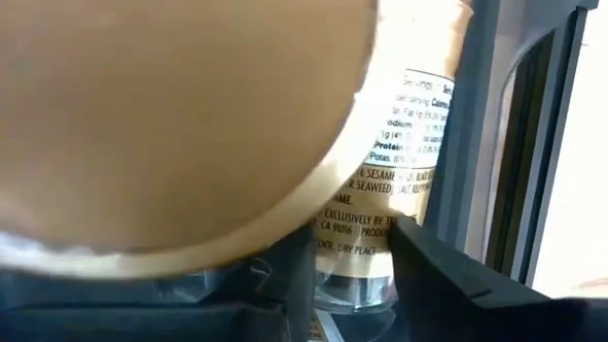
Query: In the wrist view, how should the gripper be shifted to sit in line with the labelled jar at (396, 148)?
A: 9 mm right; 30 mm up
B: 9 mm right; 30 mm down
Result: A
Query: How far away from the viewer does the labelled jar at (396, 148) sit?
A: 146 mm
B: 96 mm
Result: B
